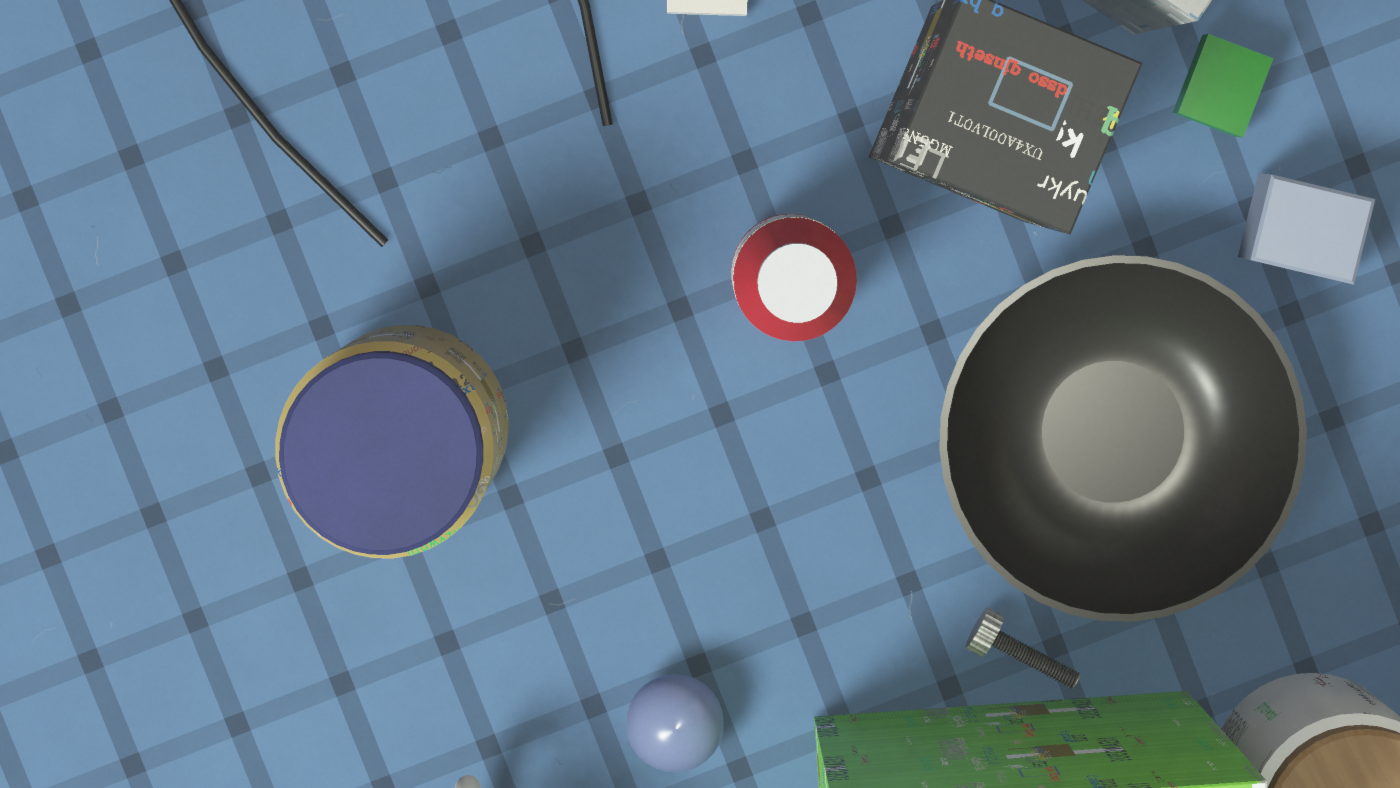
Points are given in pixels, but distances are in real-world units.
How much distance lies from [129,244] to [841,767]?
1.216 ft

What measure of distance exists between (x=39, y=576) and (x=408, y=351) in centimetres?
23.2

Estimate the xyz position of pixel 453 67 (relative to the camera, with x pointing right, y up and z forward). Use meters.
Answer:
(-0.100, 0.133, 1.599)

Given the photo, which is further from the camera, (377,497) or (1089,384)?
(1089,384)

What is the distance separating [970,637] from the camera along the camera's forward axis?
1.608m

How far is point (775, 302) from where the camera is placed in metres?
1.492

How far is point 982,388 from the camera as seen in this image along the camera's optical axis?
1591 mm

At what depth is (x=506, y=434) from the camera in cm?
158.8

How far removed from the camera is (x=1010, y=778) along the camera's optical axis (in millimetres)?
1435

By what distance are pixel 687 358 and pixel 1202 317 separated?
0.210 metres

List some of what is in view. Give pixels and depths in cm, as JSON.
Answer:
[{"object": "bolt", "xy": [1015, 648], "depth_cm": 160.3}, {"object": "bowl", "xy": [1123, 438], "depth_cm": 160.6}]

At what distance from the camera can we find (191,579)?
161.3 cm

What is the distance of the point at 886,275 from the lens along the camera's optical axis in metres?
1.605

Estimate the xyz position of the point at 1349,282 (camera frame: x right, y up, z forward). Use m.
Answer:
(0.260, 0.045, 1.568)

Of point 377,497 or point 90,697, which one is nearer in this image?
point 377,497

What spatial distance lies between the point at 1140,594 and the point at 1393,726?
13.3 centimetres

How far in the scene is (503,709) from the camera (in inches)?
63.66
